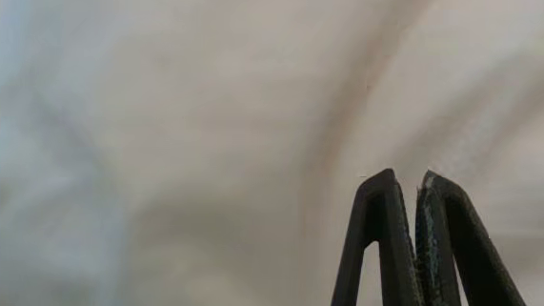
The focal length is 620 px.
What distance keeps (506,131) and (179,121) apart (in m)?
0.115

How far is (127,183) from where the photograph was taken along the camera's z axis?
0.227 m

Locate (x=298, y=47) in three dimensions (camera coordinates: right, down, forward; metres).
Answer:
(0.010, -0.036, 0.218)

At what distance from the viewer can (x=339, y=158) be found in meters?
0.228

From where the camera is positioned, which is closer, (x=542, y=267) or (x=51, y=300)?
(x=542, y=267)

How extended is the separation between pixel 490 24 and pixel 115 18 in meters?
0.130

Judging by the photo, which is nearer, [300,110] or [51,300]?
[300,110]

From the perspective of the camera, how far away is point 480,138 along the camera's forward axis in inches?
8.48

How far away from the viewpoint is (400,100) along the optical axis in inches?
8.89

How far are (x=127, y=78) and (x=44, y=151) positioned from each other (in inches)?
4.94

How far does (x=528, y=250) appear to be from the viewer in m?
0.207

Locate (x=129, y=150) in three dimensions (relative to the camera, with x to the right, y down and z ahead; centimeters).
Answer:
(-4.8, 0.0, 22.5)

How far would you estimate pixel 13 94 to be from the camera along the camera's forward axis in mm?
355

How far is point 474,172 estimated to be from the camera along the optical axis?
21.7cm

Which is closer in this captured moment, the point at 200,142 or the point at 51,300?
the point at 200,142

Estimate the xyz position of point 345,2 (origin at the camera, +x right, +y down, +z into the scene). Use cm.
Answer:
(2.6, -5.2, 21.8)

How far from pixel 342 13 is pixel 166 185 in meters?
0.086

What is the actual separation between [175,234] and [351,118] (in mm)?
76

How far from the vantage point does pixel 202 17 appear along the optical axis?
0.221m

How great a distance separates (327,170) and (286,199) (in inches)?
0.73

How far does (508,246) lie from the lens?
21.0cm
